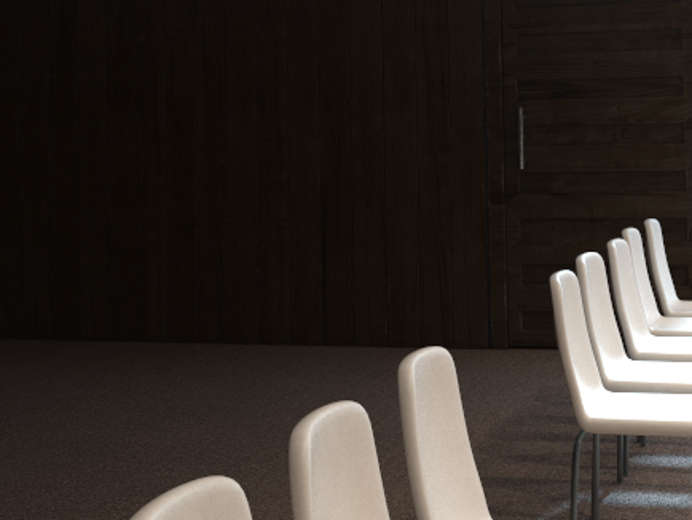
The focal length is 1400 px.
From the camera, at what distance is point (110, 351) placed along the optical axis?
9116mm

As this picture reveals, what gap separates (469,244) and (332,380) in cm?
137

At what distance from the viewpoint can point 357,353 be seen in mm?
8716

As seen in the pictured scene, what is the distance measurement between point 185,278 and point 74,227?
0.87 meters

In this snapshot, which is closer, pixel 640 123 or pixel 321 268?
pixel 640 123

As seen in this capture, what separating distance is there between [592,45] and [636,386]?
12.6 feet

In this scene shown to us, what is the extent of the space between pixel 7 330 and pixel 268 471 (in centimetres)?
440

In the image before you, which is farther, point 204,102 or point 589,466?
point 204,102

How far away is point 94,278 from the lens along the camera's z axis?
9538 mm

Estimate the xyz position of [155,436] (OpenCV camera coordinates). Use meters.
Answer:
(-0.85, 0.78, 6.62)

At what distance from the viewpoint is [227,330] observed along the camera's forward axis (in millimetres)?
9256

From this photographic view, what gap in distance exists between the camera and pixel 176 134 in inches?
364

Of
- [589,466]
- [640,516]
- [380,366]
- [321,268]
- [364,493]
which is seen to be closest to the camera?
[364,493]

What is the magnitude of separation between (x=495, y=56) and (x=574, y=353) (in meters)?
4.12

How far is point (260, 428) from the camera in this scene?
6.70 m

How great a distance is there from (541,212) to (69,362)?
2.98m

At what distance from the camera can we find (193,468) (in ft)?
19.6

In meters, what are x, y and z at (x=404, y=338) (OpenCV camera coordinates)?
(0.37, 0.48, 8.85)

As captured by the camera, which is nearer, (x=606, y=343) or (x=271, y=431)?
(x=606, y=343)

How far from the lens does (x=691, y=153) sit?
8.16 metres

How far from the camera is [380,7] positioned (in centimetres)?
869

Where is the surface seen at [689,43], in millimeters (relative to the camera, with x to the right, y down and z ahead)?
(2039, -1272, 8096)

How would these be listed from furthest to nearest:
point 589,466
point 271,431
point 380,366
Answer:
1. point 380,366
2. point 271,431
3. point 589,466
